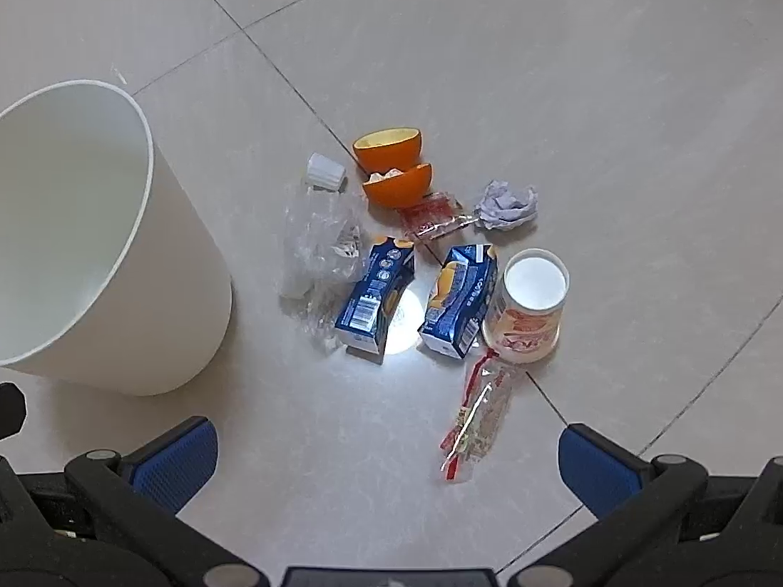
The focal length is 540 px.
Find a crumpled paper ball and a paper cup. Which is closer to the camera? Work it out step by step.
Crumpled paper ball: pixel (506, 204), depth ≈ 58.3 cm
Paper cup: pixel (527, 304), depth ≈ 43.2 cm
Comparison: 43.2 < 58.3
Closer: paper cup
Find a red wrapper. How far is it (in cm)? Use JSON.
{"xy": [433, 213], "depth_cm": 58.7}
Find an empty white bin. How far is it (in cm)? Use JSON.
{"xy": [50, 240], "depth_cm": 48.5}
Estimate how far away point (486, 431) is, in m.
0.52
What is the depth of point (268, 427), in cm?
54.2
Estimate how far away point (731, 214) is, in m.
0.61
